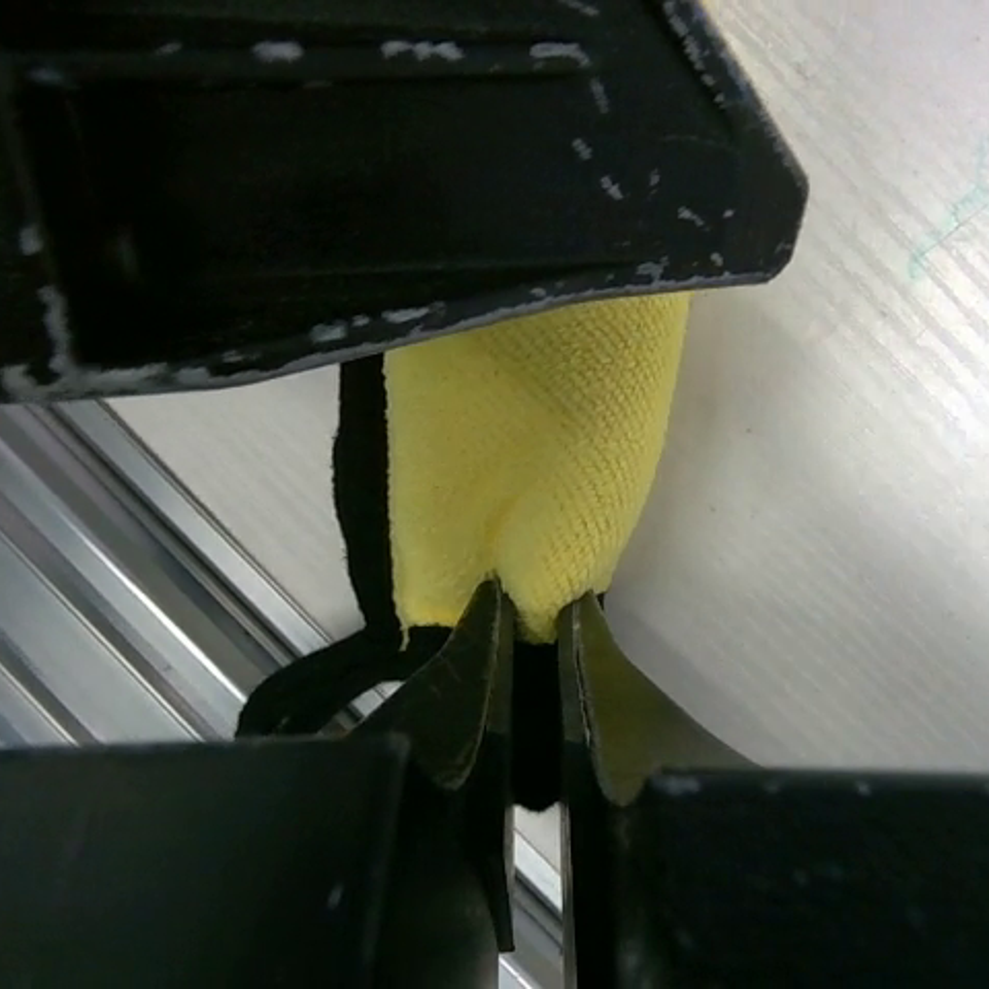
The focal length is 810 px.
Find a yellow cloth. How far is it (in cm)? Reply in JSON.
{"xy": [526, 423], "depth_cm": 12.6}
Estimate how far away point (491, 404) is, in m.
0.126
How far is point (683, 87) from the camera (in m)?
0.080
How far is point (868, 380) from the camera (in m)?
0.145
